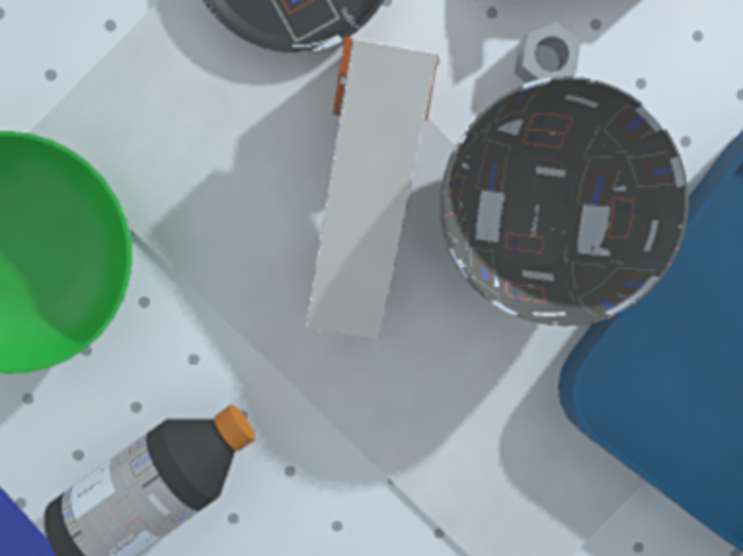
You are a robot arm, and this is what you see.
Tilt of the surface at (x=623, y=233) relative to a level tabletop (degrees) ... 52 deg
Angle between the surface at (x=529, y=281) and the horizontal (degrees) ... 42 deg
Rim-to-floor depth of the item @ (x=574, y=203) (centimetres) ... 6.9 cm
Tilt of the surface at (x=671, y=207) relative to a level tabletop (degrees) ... 85 deg
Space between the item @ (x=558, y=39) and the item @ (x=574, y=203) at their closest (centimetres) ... 2.3 cm
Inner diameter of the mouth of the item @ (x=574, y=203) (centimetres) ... 15.1 cm
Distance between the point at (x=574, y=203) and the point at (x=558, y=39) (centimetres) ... 11.6 cm
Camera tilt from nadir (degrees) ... 6 deg
